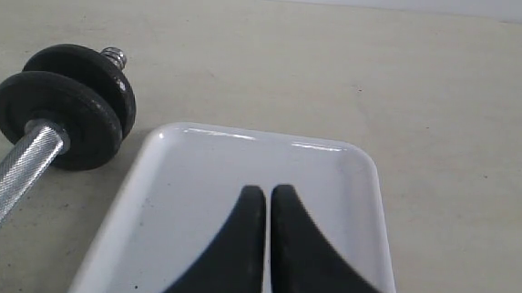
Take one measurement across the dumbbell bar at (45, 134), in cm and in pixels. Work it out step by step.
Physical span ≈ 8.1 cm
Opposite edges: (8, 78), (68, 168)
Span in the image = √((68 − 8)² + (168 − 78)²) = 108 px
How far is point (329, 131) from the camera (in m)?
0.429
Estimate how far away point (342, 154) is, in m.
0.395
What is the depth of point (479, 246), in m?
0.334
